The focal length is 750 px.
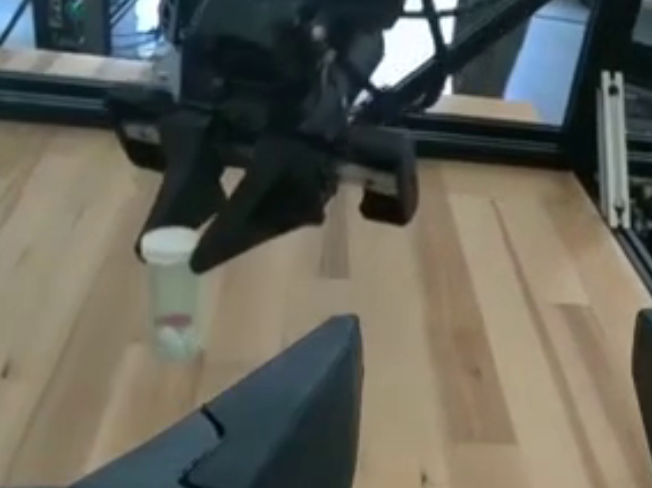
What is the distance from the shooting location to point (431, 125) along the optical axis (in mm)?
750

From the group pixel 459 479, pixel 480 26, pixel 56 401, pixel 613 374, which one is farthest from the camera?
pixel 480 26

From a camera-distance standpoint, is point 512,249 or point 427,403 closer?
point 427,403

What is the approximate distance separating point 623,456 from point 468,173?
0.356 meters

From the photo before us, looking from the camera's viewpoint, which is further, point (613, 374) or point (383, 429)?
point (613, 374)

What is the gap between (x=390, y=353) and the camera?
471mm

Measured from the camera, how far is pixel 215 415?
2.97 inches

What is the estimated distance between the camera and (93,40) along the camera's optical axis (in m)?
2.055

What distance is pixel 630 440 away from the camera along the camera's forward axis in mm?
418

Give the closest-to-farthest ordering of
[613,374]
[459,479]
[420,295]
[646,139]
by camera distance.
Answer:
[459,479]
[613,374]
[420,295]
[646,139]

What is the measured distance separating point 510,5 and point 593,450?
414mm

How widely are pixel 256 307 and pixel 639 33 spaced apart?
1.882 m

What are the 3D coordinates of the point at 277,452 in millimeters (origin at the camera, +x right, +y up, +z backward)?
(-4, -18, -68)

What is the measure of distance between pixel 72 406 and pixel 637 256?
0.441 meters

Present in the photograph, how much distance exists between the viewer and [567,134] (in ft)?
2.367

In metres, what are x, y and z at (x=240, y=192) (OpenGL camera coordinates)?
(-0.040, 0.026, -0.374)

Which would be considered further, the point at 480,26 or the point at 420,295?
the point at 480,26

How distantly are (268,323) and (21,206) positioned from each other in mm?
223

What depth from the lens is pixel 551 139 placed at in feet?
2.459

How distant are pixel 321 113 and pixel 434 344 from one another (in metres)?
0.176

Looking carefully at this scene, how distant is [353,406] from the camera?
3.79 inches

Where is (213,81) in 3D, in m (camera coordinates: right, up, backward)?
(-0.056, 0.084, -0.394)

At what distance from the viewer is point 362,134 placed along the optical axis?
1.243 ft
